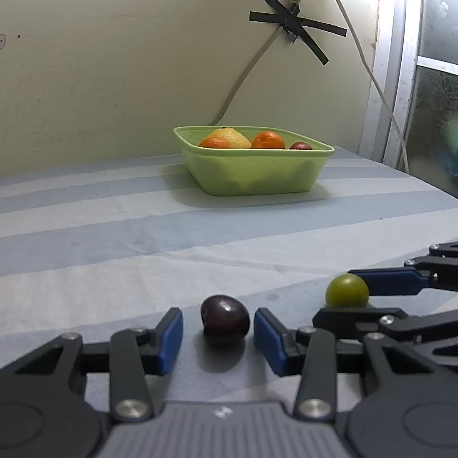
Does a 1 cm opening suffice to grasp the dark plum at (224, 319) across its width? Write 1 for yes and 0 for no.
0
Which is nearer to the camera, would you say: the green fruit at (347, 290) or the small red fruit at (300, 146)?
green fruit
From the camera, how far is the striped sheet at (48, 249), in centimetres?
22
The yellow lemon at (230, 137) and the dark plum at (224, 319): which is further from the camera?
yellow lemon
